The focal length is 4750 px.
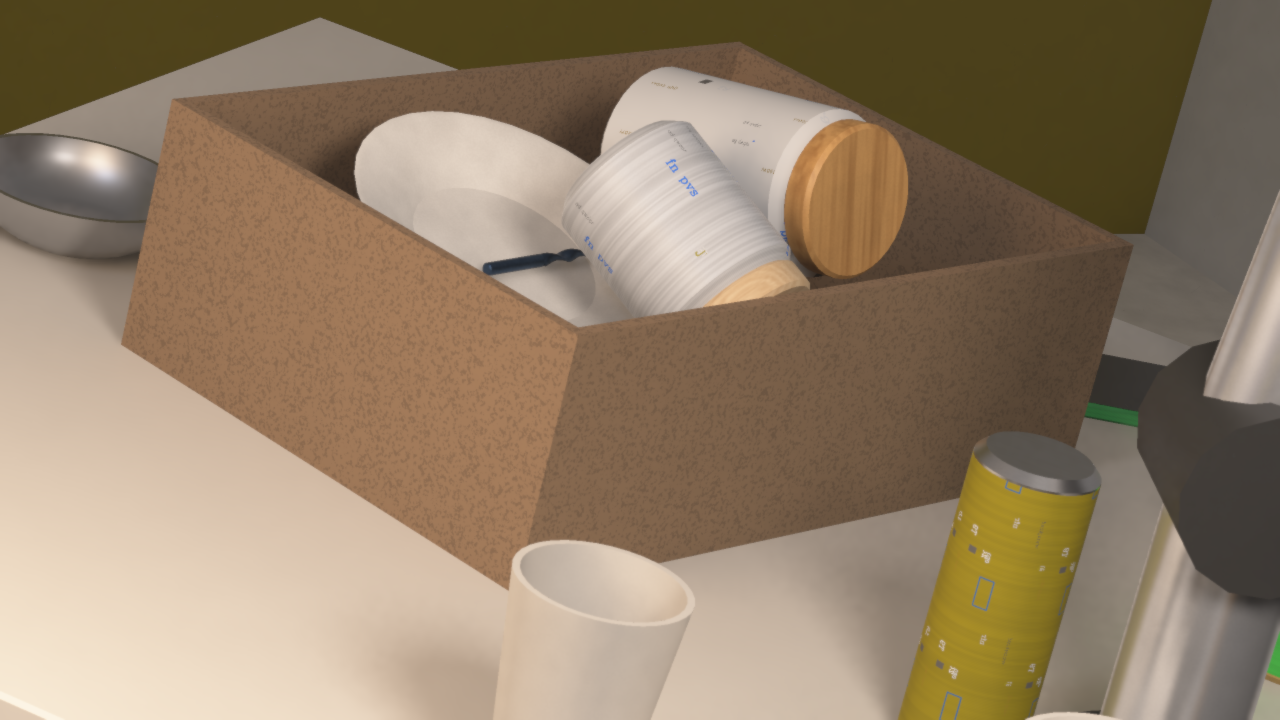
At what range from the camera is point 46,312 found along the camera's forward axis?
2.16 metres

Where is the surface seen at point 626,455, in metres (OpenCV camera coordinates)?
(-0.006, 0.040, 2.011)

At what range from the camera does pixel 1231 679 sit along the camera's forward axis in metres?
1.86

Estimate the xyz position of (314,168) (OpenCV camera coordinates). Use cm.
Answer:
(-15.0, -8.8, 218.3)

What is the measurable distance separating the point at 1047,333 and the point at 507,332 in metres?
0.33

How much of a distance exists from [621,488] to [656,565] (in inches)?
8.34

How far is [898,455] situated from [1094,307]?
0.443 ft

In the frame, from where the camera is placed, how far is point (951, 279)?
6.994 ft

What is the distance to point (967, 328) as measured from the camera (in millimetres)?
2158

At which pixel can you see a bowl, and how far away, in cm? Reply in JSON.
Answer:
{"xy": [74, 194], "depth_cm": 228.5}

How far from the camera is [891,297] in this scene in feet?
6.90

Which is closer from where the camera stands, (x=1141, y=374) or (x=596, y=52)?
(x=1141, y=374)

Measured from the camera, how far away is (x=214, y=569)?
6.397ft

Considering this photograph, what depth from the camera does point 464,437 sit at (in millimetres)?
2005

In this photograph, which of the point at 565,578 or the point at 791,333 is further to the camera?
the point at 791,333

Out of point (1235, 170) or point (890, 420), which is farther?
point (1235, 170)

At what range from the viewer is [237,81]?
2.52 m

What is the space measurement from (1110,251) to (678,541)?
11.21 inches
